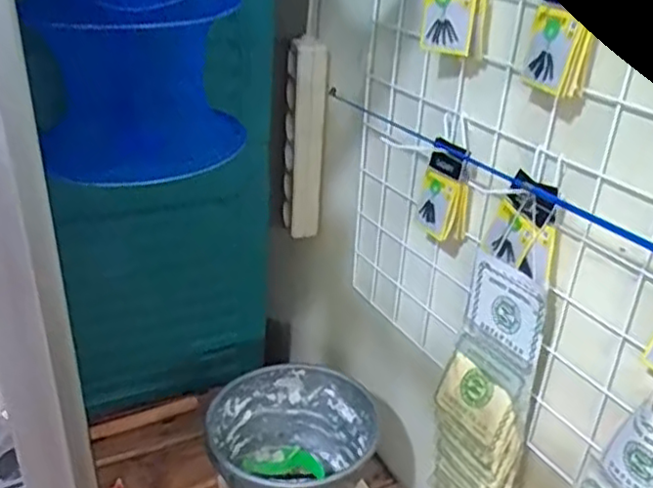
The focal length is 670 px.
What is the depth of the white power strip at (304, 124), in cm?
86.2
